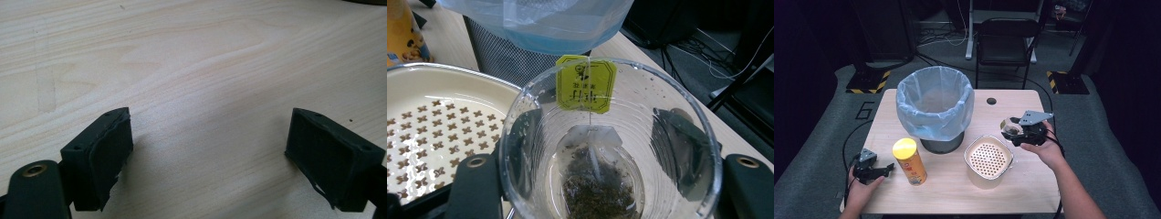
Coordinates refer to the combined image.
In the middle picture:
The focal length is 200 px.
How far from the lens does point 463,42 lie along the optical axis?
15.29 inches

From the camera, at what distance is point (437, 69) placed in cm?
16.9

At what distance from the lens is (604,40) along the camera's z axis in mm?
255

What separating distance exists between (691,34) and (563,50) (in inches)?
89.99

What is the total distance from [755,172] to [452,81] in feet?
0.68

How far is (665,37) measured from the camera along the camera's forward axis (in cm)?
174.3

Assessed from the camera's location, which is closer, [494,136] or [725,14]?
[494,136]

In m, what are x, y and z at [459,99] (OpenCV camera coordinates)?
(-0.110, -0.009, 0.181)

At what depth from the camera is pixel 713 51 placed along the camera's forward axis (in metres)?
2.05

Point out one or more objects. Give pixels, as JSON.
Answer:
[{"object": "wet tea bag", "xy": [594, 183]}, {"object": "cup", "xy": [662, 91]}]

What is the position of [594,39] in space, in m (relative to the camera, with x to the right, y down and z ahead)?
(0.018, -0.084, 0.232)

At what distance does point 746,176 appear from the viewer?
6.0 cm

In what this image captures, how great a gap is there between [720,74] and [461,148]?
7.425ft

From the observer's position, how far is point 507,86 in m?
0.17

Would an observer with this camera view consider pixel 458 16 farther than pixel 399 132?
Yes

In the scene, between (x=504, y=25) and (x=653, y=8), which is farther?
(x=653, y=8)

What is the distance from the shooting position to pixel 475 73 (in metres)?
0.17
